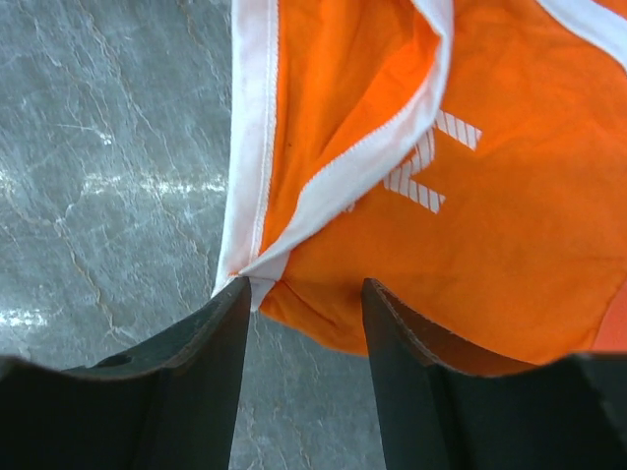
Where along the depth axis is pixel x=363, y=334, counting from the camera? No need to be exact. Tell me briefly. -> Roughly 0.17 m.
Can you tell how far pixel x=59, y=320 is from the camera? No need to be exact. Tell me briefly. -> Depth: 0.17 m.
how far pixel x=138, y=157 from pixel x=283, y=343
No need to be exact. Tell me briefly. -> Somewhere around 0.10 m.
